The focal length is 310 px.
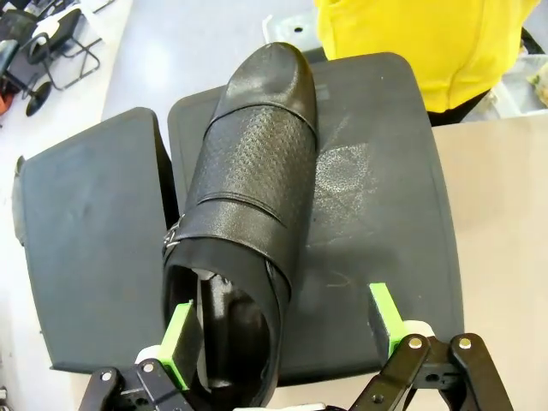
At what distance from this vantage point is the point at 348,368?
21.7 cm

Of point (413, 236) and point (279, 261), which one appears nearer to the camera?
point (279, 261)

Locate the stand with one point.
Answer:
[377, 171]

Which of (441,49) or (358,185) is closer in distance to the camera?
(358,185)

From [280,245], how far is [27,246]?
327 millimetres

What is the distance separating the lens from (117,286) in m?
0.259

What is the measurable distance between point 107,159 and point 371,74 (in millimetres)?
250

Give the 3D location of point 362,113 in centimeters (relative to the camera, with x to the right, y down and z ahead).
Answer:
(6.9, -7.7, 23.2)

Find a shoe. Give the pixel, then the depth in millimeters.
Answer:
(249, 197), 160 millimeters

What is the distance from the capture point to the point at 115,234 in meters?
0.261

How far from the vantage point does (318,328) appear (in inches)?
8.90

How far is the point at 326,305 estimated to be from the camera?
227 millimetres

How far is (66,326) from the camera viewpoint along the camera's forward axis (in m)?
0.269

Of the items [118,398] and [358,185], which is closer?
[118,398]

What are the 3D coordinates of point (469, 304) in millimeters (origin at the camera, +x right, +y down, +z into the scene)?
(197, 95, 263)

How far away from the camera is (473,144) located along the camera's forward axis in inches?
12.14

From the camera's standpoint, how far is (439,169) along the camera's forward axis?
218 mm

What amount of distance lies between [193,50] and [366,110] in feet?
5.906

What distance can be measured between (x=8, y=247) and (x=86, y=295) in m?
2.226
